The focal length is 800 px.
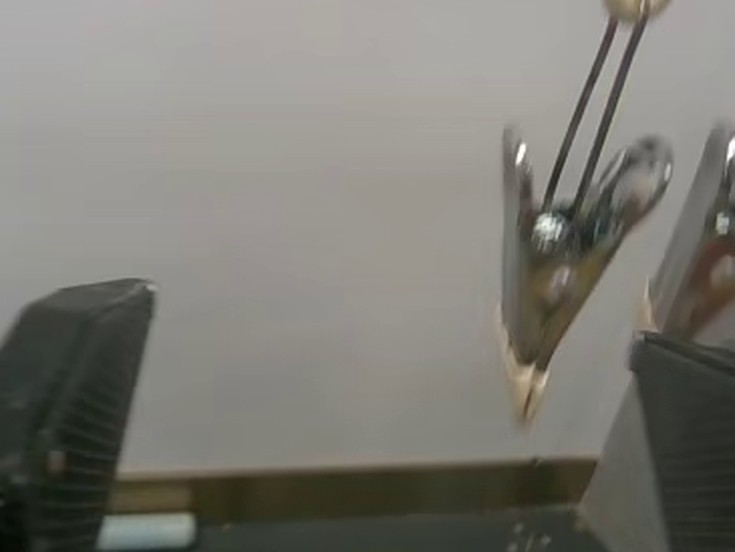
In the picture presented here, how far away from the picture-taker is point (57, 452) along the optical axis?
68mm

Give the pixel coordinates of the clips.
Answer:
(566, 238)

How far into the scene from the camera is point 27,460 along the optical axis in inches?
2.50

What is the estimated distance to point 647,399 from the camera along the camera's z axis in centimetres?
10.9

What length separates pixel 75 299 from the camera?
86 mm

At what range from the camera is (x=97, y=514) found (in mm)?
80

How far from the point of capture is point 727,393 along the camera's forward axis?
8.6 cm

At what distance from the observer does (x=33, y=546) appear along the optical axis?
0.215ft

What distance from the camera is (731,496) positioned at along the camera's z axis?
8.3 cm
